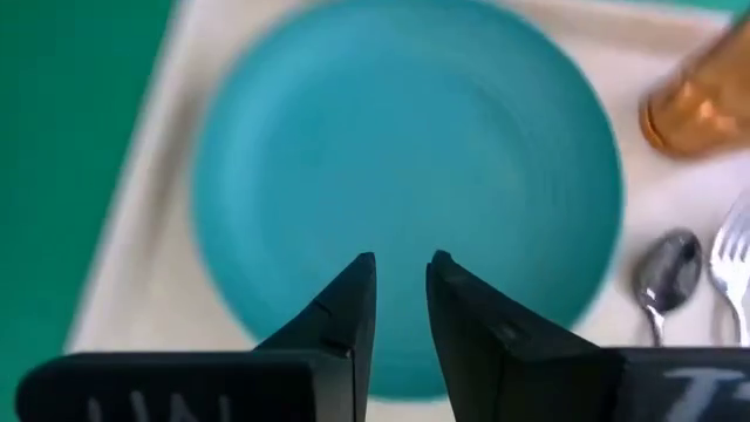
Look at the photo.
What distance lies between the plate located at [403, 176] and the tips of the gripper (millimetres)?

Distance is 145 millimetres.

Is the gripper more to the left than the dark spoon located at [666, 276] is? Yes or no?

yes

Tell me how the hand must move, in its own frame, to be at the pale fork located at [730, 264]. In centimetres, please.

The hand-frame displacement from the fingertips to the pale fork located at [730, 264] is 21.8 centimetres right, 6.2 centimetres down and 11.8 centimetres forward.

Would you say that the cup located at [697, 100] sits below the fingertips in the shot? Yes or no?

No.

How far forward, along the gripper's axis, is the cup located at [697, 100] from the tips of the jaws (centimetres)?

13.4 centimetres from the fingertips.

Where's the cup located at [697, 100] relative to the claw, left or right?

Easy: right.

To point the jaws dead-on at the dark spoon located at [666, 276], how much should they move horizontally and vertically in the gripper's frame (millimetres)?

The gripper should go 172 millimetres right and 65 millimetres down.

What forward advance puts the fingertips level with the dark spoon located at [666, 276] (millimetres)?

110 millimetres or so.

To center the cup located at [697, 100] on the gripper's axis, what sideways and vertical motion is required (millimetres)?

The alignment correction needed for the cup located at [697, 100] in gripper coordinates is 180 millimetres right and 39 millimetres up.

